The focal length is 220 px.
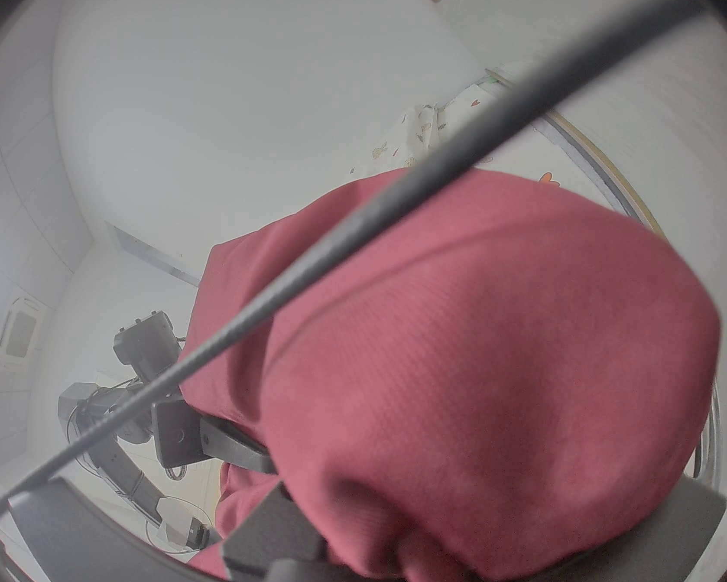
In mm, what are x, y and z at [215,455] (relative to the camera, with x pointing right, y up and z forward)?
(-105, -113, 117)

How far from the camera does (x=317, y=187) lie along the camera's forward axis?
1.163 meters

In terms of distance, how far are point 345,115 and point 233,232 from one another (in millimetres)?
1221

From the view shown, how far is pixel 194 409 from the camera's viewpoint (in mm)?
124

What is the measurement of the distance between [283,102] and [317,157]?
303mm

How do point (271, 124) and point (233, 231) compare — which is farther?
point (233, 231)

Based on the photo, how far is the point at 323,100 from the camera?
2.561 feet

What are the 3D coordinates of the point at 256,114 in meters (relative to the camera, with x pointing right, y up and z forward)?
(-0.497, 0.826, 0.840)

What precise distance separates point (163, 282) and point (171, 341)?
13.578ft

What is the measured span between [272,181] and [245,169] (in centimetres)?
17.3

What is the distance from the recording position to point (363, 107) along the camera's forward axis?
790mm

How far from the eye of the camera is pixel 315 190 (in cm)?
117.3

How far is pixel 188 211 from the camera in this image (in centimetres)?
139.9

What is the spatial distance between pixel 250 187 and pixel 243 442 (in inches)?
56.77

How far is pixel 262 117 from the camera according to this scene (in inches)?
33.53

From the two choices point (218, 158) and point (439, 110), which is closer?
point (439, 110)

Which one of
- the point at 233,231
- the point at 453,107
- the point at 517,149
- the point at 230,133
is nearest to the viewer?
the point at 517,149

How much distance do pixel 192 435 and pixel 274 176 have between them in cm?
130.1

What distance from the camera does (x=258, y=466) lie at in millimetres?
97

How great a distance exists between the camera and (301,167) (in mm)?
1069

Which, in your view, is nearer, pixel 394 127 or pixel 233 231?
pixel 394 127

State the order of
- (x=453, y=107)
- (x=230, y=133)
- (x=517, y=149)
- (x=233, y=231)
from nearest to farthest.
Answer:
(x=517, y=149)
(x=453, y=107)
(x=230, y=133)
(x=233, y=231)

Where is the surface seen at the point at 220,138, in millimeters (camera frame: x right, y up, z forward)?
(-746, 808, 938)
